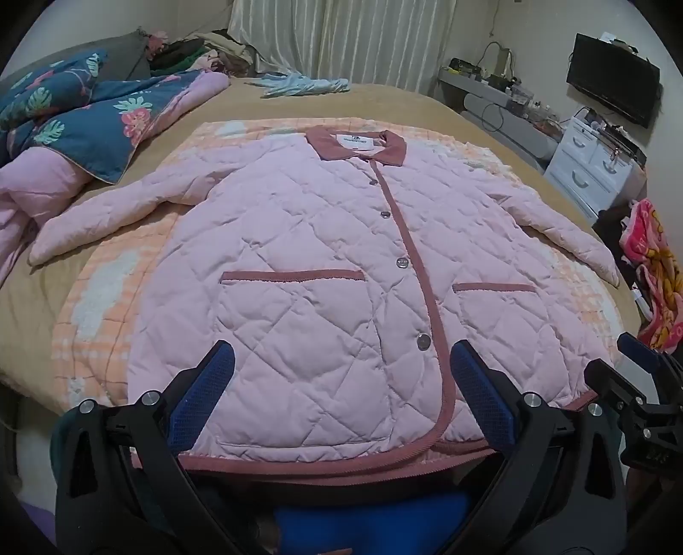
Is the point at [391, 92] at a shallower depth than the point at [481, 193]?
no
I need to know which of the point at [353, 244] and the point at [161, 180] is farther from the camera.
the point at [161, 180]
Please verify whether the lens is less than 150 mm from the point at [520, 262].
no
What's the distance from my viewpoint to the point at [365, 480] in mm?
179 mm
